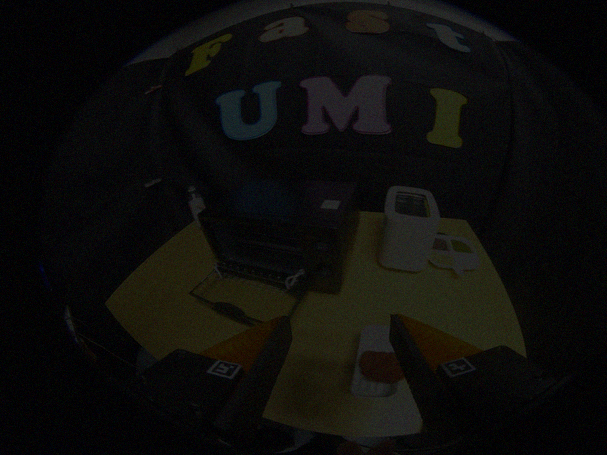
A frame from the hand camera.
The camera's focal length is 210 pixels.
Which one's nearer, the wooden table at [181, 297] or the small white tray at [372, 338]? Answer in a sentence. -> Of the small white tray at [372, 338] and the wooden table at [181, 297], the one nearer the lens is the small white tray.
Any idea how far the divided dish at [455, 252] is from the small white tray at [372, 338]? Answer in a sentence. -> The direct distance between the divided dish at [455, 252] and the small white tray at [372, 338] works out to 35.9 cm.
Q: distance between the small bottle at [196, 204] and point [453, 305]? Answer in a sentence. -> distance from the small bottle at [196, 204] to point [453, 305] is roughly 87.1 cm
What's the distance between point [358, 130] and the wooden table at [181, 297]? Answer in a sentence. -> In the real scene, point [358, 130] and the wooden table at [181, 297] are separated by 86.5 cm, point to point.
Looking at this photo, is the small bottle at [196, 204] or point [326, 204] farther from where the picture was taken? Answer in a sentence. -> For the small bottle at [196, 204] versus point [326, 204], the deeper object is the small bottle at [196, 204].
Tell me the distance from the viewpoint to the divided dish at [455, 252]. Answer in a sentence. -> The divided dish at [455, 252] has a depth from the camera of 43.4 cm.
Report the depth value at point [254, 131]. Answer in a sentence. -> The distance from the camera to point [254, 131] is 80.5 cm.
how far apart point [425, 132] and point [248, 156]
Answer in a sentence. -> In the real scene, point [425, 132] and point [248, 156] are separated by 75.9 cm, point to point.
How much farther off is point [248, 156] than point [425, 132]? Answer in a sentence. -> Point [248, 156] is more remote from the camera than point [425, 132] by 26.5 cm.
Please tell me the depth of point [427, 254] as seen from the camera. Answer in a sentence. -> Relative to the camera, point [427, 254] sits at a depth of 40.5 cm.
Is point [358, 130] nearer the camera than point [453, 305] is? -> No.
